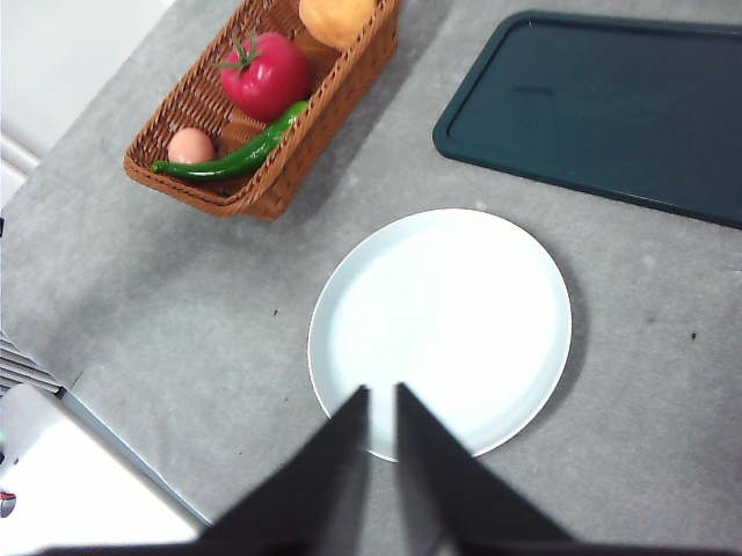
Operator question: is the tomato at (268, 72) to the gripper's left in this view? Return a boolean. true
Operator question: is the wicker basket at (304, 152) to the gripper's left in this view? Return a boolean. true
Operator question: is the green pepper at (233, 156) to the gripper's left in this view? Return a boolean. true
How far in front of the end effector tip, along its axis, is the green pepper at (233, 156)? 40.2 centimeters
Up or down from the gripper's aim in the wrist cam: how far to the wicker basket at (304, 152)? 0.6 centimeters up
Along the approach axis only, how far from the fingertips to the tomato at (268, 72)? 42.2 centimeters
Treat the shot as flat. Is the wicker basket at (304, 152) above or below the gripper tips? above
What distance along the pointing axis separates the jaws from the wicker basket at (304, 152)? 37.8 centimeters
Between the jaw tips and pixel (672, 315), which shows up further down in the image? the jaw tips
